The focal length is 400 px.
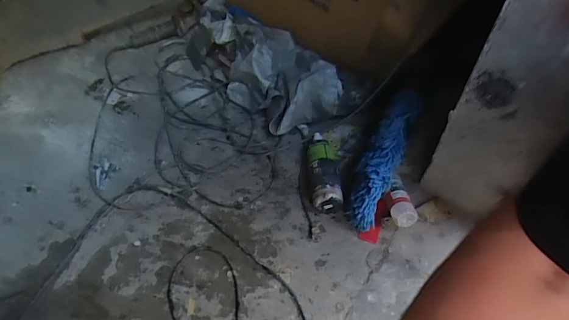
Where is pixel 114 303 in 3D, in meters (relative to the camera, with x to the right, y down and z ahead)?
(-0.406, 0.343, 0.955)

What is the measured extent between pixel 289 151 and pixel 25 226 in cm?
75.9

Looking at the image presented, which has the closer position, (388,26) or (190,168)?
(190,168)

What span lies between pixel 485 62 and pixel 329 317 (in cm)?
65.3

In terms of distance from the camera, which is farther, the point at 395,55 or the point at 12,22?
the point at 12,22

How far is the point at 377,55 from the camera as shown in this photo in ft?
4.530

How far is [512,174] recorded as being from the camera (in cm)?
94.6

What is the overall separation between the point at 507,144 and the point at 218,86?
2.942ft

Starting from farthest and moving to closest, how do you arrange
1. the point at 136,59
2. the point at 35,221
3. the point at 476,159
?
the point at 136,59, the point at 35,221, the point at 476,159

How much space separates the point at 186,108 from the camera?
1.338 metres

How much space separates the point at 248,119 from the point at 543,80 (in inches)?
32.03

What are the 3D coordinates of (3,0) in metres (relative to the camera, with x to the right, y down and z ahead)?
(-1.087, -0.619, 1.548)

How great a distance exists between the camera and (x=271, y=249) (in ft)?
3.417

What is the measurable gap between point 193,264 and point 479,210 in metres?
0.755

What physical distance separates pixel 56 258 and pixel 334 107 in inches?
34.87

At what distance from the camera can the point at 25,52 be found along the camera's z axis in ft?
4.891

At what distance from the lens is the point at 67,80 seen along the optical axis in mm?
1408

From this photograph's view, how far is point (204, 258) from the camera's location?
1016 millimetres

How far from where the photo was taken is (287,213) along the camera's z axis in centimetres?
110.9

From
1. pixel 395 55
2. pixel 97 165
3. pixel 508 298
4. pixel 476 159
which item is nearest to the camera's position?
pixel 508 298

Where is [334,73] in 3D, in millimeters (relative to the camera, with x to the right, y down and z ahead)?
(157, -269, 1246)

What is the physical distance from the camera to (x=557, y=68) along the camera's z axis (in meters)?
0.743

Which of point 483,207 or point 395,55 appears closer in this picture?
point 483,207
